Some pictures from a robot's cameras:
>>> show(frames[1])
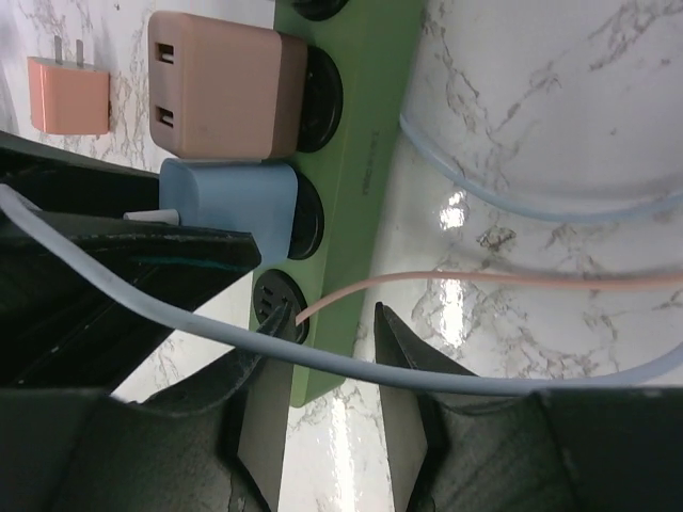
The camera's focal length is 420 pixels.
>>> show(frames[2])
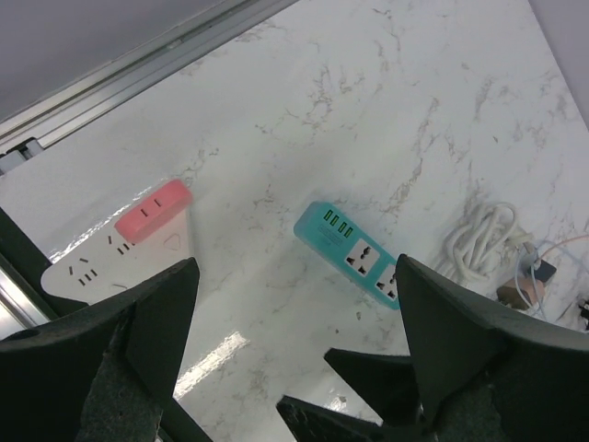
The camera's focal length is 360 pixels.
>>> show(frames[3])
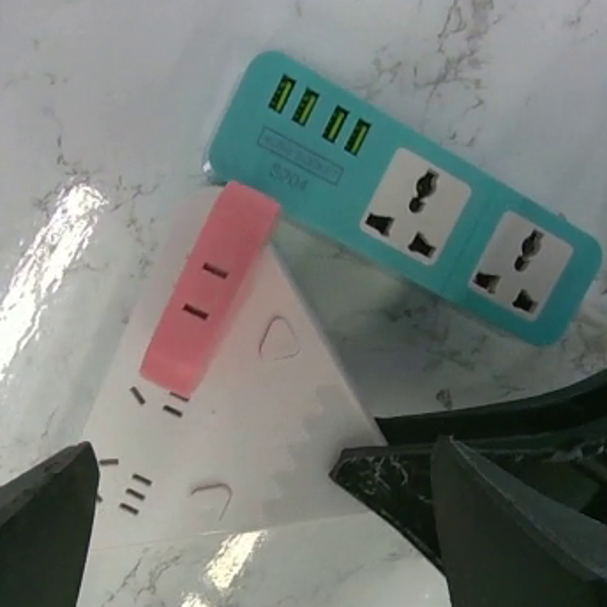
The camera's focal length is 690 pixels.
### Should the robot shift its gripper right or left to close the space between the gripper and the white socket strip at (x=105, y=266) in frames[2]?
left

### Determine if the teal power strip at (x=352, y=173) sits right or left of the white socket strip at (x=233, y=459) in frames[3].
right

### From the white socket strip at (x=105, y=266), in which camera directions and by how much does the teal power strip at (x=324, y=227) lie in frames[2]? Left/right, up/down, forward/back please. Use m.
0.204 m to the right; 0.034 m up; 0.072 m forward

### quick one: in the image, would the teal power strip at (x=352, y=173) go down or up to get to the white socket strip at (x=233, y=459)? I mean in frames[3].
down

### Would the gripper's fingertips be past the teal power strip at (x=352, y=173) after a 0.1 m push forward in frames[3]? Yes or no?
no

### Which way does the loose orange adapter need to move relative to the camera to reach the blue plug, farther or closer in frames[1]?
closer

